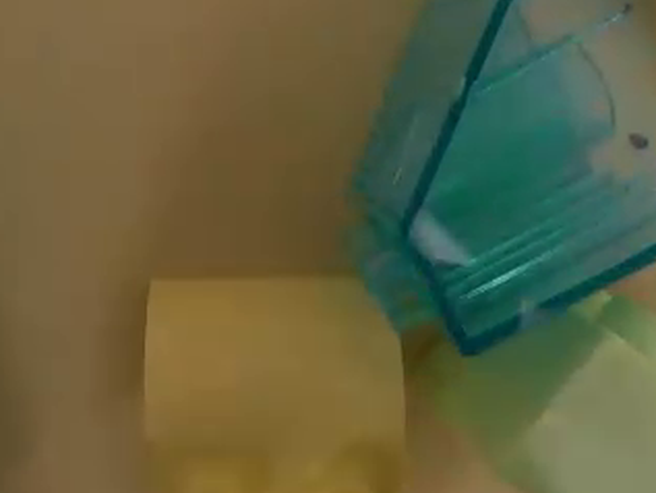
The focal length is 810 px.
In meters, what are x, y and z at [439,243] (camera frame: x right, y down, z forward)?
(0.012, 0.000, 0.087)

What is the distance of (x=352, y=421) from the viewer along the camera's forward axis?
10.0cm

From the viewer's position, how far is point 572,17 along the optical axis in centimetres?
8.3

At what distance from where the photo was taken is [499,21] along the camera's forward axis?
0.268 feet

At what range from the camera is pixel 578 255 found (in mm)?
88

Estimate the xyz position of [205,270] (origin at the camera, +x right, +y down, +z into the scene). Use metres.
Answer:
(-0.017, 0.003, 0.113)

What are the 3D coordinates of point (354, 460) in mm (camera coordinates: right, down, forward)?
(3, 26, 100)

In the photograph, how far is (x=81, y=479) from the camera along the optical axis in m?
0.118

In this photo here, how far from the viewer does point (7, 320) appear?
112 millimetres

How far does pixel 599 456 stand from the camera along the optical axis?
0.298 feet

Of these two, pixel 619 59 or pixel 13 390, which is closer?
pixel 619 59

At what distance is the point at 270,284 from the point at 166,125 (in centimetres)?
2.6

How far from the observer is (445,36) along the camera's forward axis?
0.097 m

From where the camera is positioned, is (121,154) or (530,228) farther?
(121,154)

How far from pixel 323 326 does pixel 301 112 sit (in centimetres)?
2.9

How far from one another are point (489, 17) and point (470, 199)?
0.060 feet

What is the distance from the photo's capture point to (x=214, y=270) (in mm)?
113

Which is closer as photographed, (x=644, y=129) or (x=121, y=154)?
(x=644, y=129)

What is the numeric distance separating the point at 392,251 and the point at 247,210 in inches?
1.04
